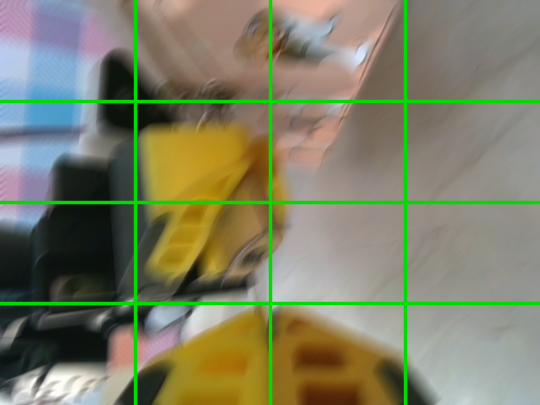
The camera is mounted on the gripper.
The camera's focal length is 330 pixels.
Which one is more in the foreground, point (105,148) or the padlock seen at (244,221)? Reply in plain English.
When point (105,148) and the padlock seen at (244,221) are compared by distance to the camera, the closer is the padlock seen at (244,221).
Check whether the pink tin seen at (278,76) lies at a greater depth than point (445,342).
No
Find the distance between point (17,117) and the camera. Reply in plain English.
Measured from the camera, point (17,117) is 67.3 centimetres away.
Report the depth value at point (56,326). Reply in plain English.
Judging by eye, point (56,326) is 22.3 centimetres from the camera.
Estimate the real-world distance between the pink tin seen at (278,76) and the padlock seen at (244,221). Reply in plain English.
The padlock seen at (244,221) lies at a distance from the pink tin seen at (278,76) of about 5.2 centimetres.
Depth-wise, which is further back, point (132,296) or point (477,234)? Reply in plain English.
Measured from the camera, the farther of point (132,296) and point (477,234) is point (477,234).
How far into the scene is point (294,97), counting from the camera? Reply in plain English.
In camera coordinates, point (294,97) has a depth of 12.7 centimetres.
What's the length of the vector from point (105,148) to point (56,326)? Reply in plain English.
Between point (105,148) and point (56,326), the distance is 13.6 centimetres.
